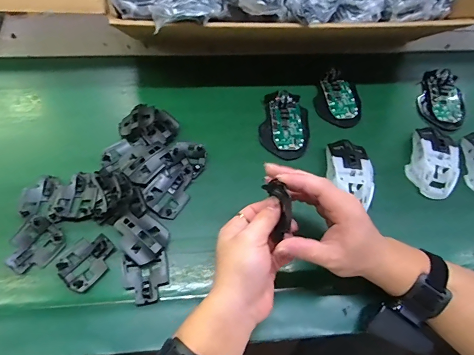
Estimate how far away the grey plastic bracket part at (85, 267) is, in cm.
42.0
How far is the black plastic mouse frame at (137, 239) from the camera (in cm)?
42.8
